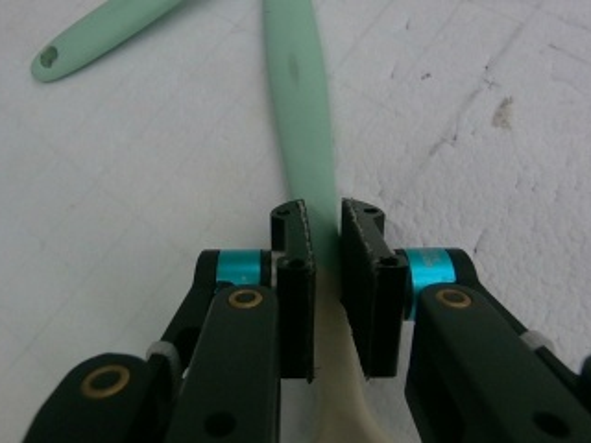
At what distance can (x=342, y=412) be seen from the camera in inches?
3.28

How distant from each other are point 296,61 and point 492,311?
0.094 meters

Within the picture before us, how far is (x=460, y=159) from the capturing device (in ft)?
0.365

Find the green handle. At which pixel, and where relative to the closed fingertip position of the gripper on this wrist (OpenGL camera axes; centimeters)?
[298,111], offset (-0.4, 3.9, -0.8)

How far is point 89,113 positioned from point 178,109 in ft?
0.100

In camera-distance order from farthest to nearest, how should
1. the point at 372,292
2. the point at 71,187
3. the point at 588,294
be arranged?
the point at 71,187
the point at 588,294
the point at 372,292

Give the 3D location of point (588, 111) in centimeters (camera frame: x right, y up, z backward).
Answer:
(8.0, 3.0, -11.2)

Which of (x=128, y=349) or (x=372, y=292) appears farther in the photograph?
(x=128, y=349)

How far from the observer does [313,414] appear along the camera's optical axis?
84 millimetres

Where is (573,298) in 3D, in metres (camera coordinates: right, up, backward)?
(0.067, -0.018, -0.098)

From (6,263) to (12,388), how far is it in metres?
0.036

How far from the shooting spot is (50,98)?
0.435ft

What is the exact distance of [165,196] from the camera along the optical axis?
0.383ft

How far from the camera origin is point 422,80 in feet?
0.395

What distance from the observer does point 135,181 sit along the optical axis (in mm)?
119

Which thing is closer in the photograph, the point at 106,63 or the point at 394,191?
the point at 394,191

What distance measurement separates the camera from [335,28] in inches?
5.10
